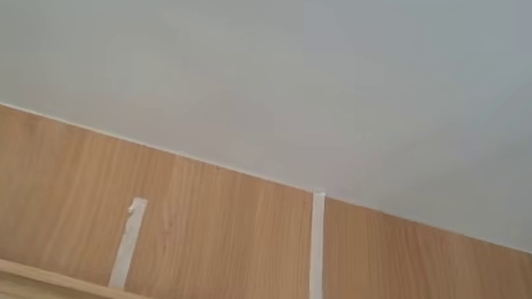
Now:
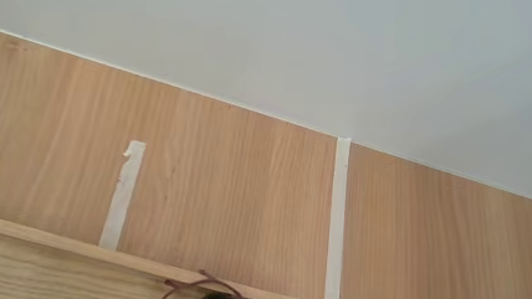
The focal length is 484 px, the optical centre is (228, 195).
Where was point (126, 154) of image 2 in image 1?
[130, 210]
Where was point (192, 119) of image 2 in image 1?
[186, 180]
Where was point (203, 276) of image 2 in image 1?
out of view
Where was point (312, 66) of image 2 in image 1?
[286, 131]
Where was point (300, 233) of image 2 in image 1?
[283, 276]
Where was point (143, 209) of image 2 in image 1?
[146, 256]
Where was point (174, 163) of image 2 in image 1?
[172, 217]
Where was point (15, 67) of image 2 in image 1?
[35, 139]
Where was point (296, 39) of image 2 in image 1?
[271, 110]
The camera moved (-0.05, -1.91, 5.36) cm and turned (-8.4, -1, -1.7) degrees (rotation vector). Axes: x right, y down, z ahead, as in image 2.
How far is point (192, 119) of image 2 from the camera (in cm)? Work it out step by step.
Match in image 1: (186, 180)
Lens distortion: small
Corrected for the turn = (186, 180) rotated by (8.4, 1, 1.7) degrees = (195, 107)
Shift in y = 107 - 119 = -12 px
Pixels from centre = 107 - 195 = -88 px
Depth = (focal length × move down - pixels from centre × move ahead) / shift = (484 × (-1.91) - (-88) × 5.36) / (-12) = (-924.44 - (-471.68)) / (-12) = -452.76 / (-12) = 37.7 cm
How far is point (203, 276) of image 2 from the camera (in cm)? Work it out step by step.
Match in image 1: out of view, so can't triangulate
Depth ≈ 30.6 cm
